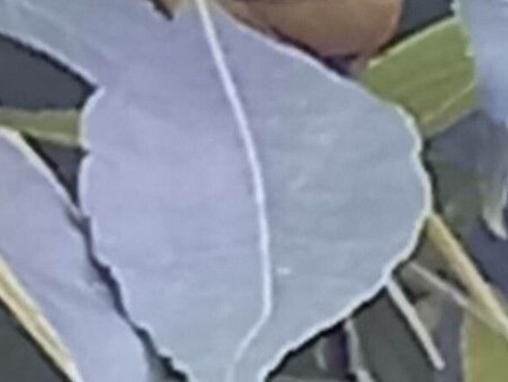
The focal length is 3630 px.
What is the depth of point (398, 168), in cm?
38.7
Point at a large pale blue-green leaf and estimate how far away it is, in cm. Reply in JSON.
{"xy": [244, 193], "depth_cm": 38.7}
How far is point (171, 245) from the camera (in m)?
0.376
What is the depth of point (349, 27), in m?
0.432
